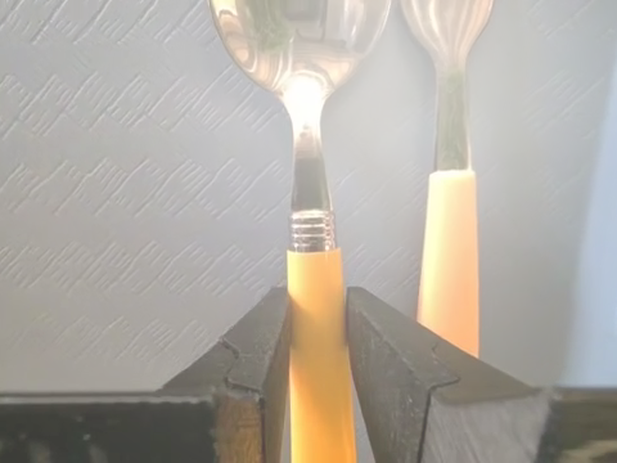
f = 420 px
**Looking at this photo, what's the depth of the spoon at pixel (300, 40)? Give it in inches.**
3.7

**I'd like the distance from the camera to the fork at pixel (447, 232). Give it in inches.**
4.2

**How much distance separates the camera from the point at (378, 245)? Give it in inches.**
4.6

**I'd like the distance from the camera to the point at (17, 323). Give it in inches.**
4.9

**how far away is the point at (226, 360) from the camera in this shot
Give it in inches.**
2.6

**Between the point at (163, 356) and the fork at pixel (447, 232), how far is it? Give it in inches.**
3.6

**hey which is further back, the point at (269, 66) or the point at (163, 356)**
point at (163, 356)

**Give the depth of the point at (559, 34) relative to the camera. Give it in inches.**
4.1

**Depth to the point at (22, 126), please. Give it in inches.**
4.3

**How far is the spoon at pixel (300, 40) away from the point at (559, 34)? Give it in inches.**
2.5

